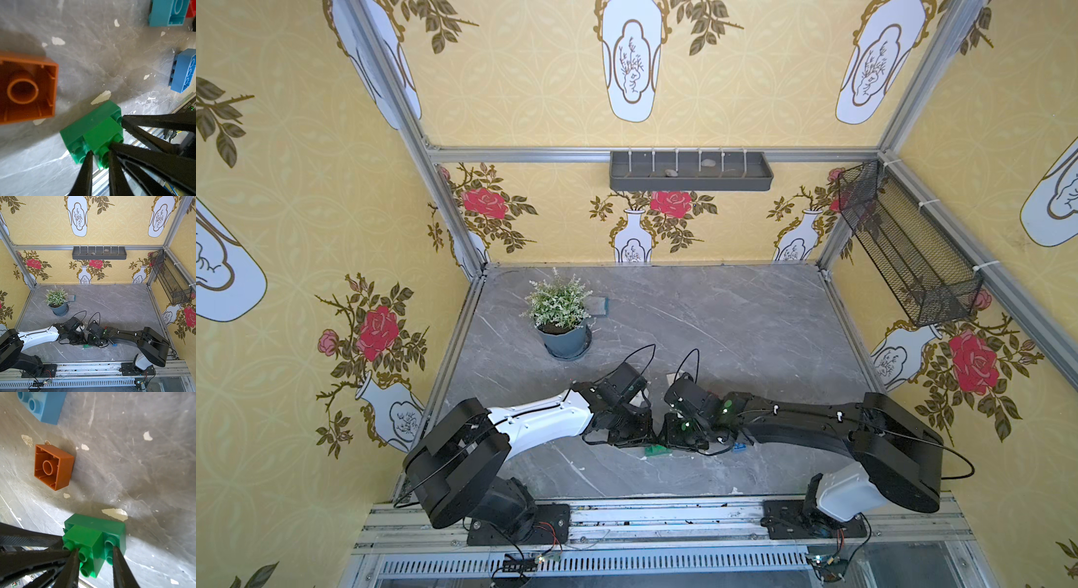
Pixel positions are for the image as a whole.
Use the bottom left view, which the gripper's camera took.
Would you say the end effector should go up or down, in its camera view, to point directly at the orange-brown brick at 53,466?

Up.

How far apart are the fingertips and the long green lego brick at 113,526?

2.8 cm.

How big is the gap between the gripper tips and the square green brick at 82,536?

1.9 cm.

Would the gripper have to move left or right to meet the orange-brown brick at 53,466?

Left.

